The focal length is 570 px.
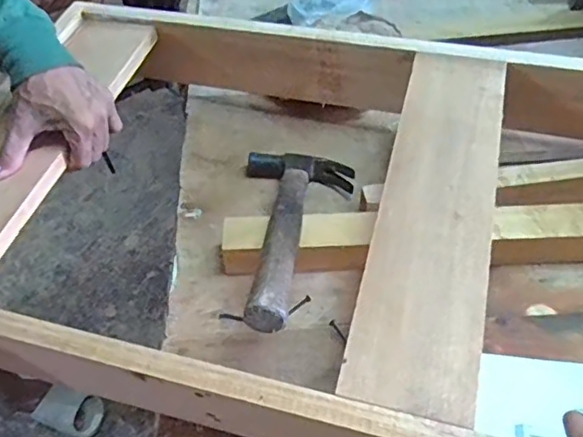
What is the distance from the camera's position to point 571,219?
602mm

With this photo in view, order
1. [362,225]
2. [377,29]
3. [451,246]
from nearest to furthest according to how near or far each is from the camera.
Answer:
1. [451,246]
2. [362,225]
3. [377,29]

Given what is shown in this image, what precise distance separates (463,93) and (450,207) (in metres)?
0.156

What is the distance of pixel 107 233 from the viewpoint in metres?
1.702

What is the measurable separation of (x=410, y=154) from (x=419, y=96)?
0.084 metres

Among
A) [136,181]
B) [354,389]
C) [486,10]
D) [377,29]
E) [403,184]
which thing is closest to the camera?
[354,389]

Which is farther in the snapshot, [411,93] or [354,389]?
[411,93]

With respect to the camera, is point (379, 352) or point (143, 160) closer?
point (379, 352)

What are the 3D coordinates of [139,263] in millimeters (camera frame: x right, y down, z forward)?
(-424, 126, 1592)

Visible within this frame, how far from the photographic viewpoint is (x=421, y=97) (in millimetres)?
607

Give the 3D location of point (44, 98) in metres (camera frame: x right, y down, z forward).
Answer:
(-0.246, -0.120, 0.566)

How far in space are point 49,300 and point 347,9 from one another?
1116 millimetres

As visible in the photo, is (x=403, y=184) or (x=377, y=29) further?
(x=377, y=29)

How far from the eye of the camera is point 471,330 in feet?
1.453

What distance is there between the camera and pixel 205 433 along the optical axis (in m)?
0.506

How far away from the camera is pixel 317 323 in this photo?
586mm

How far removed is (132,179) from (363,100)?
1257 millimetres

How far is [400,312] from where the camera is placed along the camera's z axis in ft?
1.496

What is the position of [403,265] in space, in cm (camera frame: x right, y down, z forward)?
(9.4, 4.0, 48.1)

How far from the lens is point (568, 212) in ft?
1.987

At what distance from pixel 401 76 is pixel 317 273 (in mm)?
263

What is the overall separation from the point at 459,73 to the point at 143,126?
1.537 m

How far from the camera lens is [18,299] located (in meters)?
1.573
